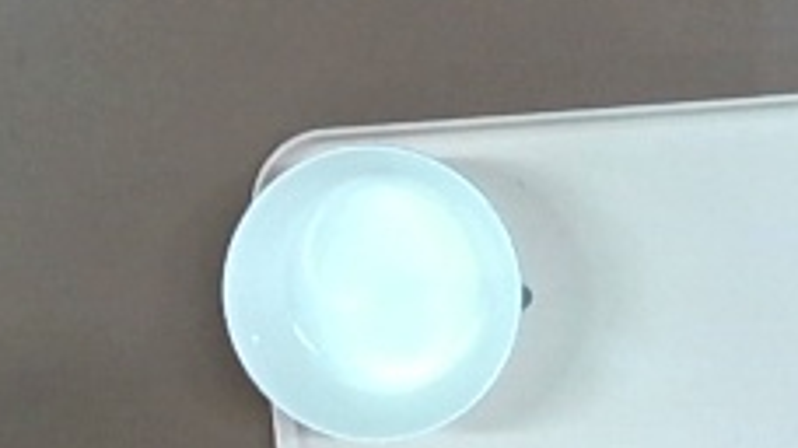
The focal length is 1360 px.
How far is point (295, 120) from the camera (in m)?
0.585
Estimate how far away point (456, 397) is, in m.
0.565
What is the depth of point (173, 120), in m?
0.586
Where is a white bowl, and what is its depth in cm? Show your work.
Location: (372, 285)
Edge pixels: (225, 294), (519, 294)
Size in pixels = 519 - 225 = 294 px
Physical size ≈ 11.9 cm
Distance = focal length * physical size / size in pixels = 1360 * 11.9 / 294 = 55.0 cm
